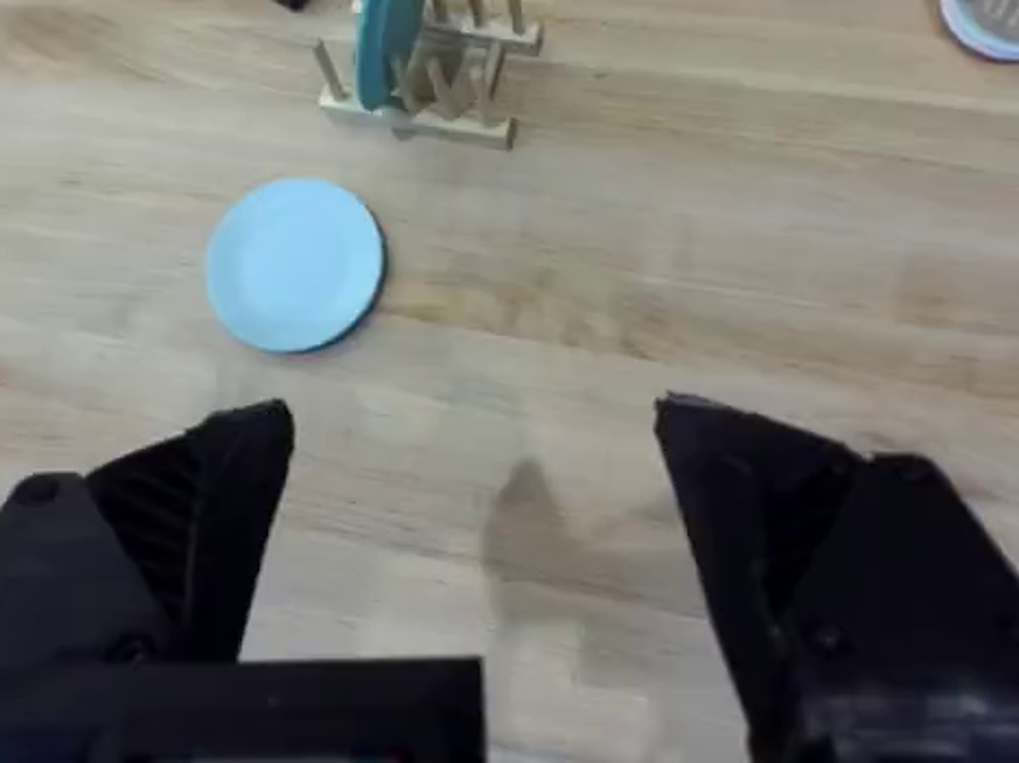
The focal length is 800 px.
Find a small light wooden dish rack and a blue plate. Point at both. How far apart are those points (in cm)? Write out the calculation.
Small light wooden dish rack: at (448, 79), depth ≈ 52.1 cm
Blue plate: at (297, 238), depth ≈ 50.7 cm
Gap across the image ≈ 14.3 cm
Depth gap = 52.1 - 50.7 = 1.4 cm
Total distance = √(gap across the image² + depth gap²) = √(14.3² + 1.4²) = 14.4 cm
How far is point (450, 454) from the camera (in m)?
0.469
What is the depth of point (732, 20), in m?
0.503
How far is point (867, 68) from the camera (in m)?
0.484
